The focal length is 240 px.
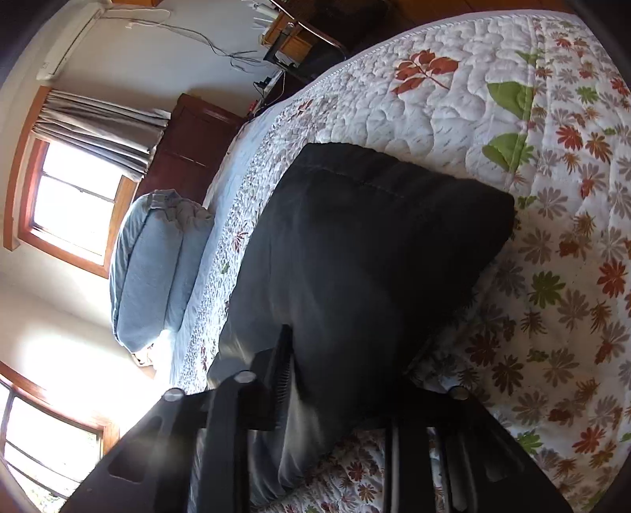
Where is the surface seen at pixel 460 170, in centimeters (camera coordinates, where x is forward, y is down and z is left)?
(9.4, -4.7, -6.9)

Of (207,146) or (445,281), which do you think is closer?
(445,281)

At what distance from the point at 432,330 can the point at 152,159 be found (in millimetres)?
1955

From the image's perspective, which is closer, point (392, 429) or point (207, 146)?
point (392, 429)

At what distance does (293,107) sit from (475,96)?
0.441 meters

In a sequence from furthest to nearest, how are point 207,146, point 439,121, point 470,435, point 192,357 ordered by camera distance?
1. point 207,146
2. point 192,357
3. point 439,121
4. point 470,435

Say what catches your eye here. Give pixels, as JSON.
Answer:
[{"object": "pants", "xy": [367, 252]}]

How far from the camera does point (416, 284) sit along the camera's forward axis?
0.281 ft

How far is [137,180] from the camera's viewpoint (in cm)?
132.9

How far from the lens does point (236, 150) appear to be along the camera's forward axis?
3.520 feet

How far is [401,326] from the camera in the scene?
0.085 metres

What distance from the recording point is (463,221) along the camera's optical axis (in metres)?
0.079

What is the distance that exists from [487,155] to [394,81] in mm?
125

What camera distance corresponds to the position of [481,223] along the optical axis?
7.5cm

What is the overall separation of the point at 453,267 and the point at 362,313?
40 millimetres

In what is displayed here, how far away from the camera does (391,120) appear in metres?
0.142

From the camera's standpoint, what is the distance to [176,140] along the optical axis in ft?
4.485

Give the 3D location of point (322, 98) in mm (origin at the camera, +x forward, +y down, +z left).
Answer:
(289, -247, -10)
